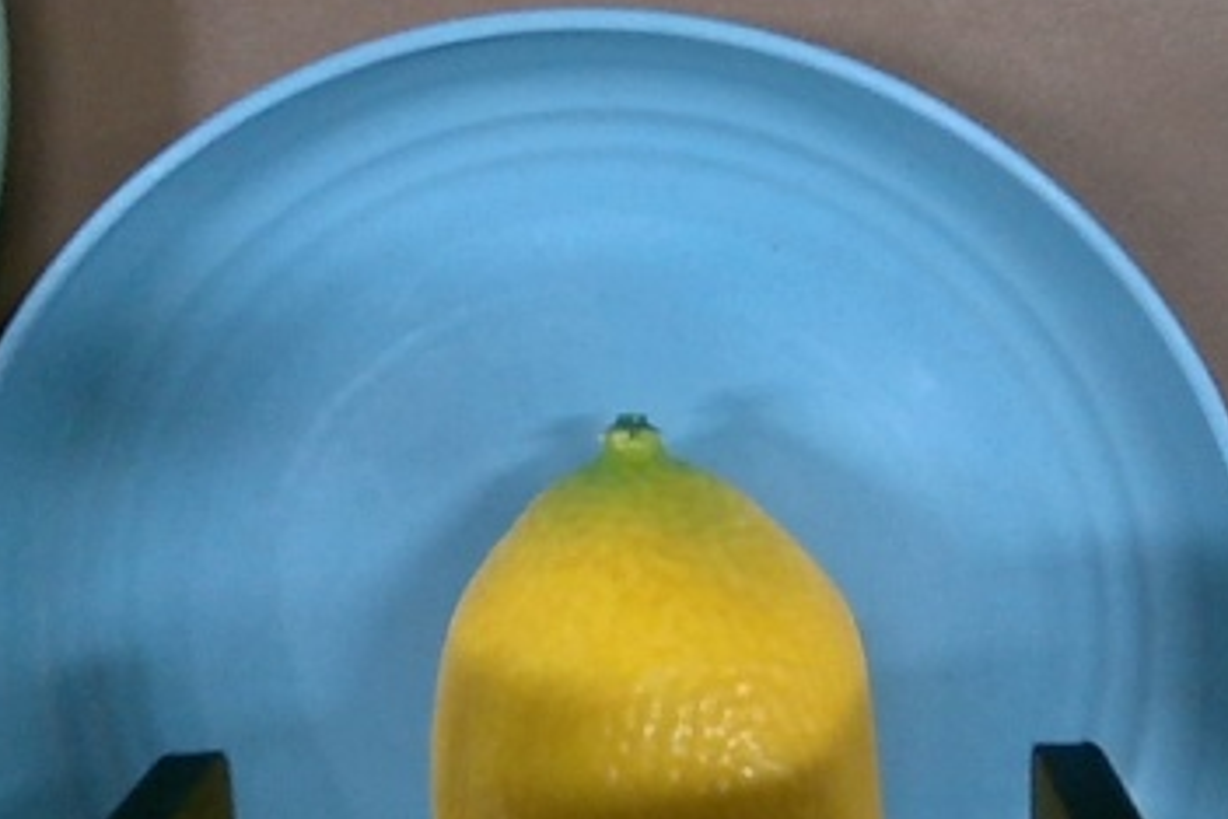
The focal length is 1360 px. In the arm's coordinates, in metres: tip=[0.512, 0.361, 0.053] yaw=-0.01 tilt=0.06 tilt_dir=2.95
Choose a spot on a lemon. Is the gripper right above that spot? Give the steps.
Lemon: pixel (655, 810)
Where the gripper would land: (636, 764)
Error right in the picture: about 0.003 m
Error up in the picture: about 0.000 m
Picture right, in the arm's axes = (cos(yaw), sin(yaw)) = (cos(-0.01), sin(-0.01)) = (1.000, -0.010)
Picture up, in the arm's axes = (-sin(yaw), cos(yaw)) = (0.010, 1.000)
Move = error right * picture right + error up * picture up = 0.003 * (1.000, -0.010) + 0.000 * (0.010, 1.000) = (0.003, 0.000) m
Goal = tip + move = (0.512, 0.361) + (0.003, 0.000) = (0.515, 0.361) m
Length of the move = sqrt(0.003^2 + 0.000^2) = 0.003 m
Lined up (within 0.02 m)? 0.003 < 0.02, so yes
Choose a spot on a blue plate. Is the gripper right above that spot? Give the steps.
Blue plate: pixel (995, 299)
Where the gripper would land: (636, 764)
Error right in the picture: about 0.048 m
Error up in the picture: about 0.051 m
Picture right, in the arm's axes = (cos(yaw), sin(yaw)) = (cos(-0.01), sin(-0.01)) = (1.000, -0.010)
Picture up, in the arm's axes = (-sin(yaw), cos(yaw)) = (0.010, 1.000)
Move = error right * picture right + error up * picture up = 0.048 * (1.000, -0.010) + 0.051 * (0.010, 1.000) = (0.049, 0.051) m
Goal = tip + move = (0.512, 0.361) + (0.049, 0.051) = (0.561, 0.412) m
Length of the move = sqrt(0.049^2 + 0.051^2) = 0.071 m
Lined up (within 0.02 m)? 0.071 >= 0.02, so no
